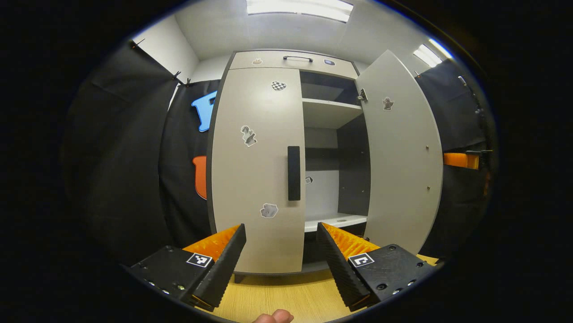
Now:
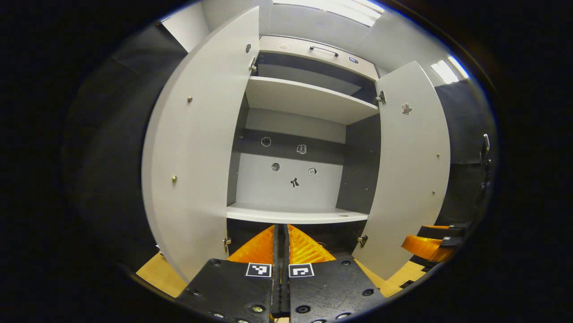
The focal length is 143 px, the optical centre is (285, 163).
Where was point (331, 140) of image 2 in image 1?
[322, 147]
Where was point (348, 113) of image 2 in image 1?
[333, 117]
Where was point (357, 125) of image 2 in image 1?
[346, 128]
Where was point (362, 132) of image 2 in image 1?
[352, 134]
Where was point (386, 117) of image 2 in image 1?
[370, 116]
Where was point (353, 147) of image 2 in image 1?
[346, 151]
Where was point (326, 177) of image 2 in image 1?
[323, 184]
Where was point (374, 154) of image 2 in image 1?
[365, 155]
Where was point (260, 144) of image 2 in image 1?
hidden
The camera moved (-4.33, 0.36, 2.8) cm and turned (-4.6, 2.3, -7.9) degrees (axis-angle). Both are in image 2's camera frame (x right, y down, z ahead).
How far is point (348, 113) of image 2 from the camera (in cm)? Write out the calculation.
In image 1: (333, 117)
Lens distortion: too large to triangulate
Depth by eye ≈ 48.7 cm
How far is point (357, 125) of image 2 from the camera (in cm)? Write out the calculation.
In image 1: (346, 128)
Lens distortion: too large to triangulate
Depth by eye ≈ 54.9 cm
